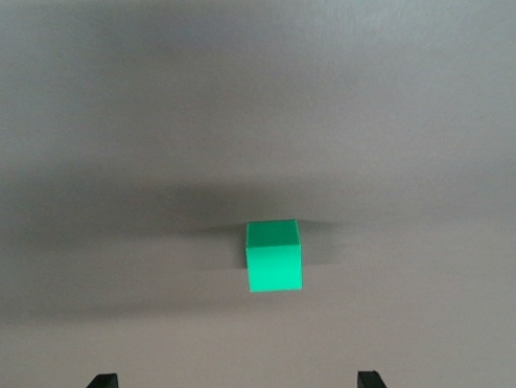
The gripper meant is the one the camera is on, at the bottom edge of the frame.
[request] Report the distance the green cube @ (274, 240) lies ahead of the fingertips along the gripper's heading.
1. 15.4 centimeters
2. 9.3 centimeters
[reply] 2
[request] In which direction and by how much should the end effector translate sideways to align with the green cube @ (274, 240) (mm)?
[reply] 17 millimeters to the right
